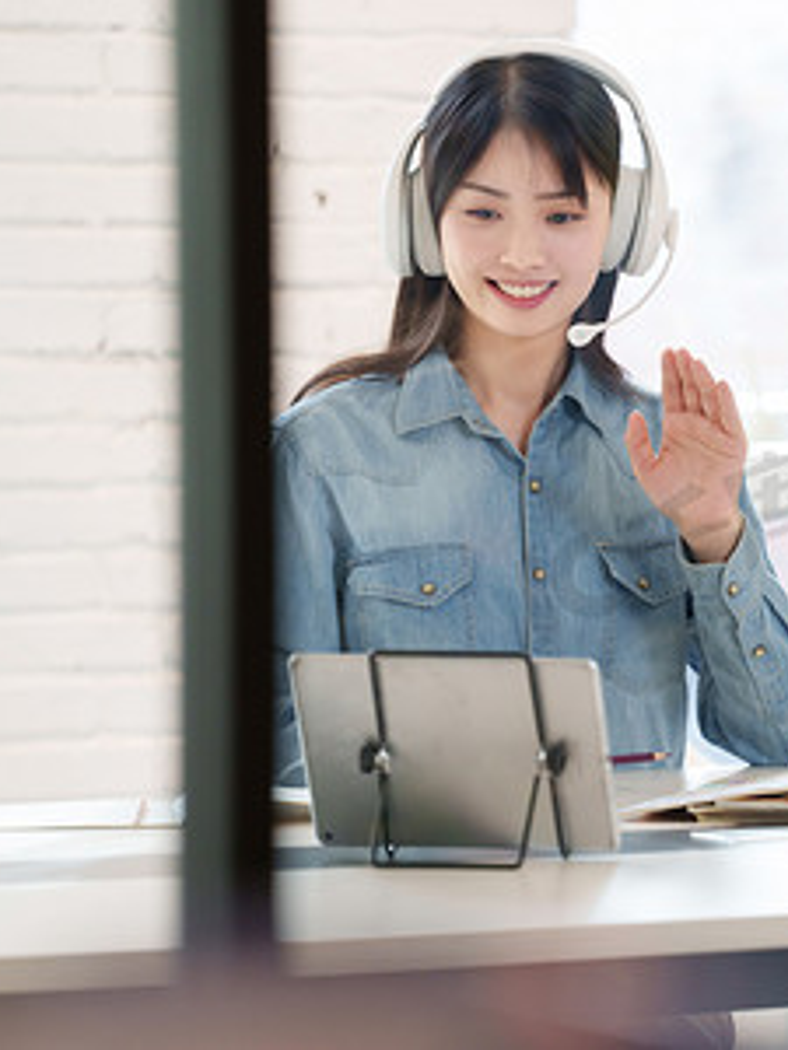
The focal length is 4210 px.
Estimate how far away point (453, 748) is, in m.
3.023
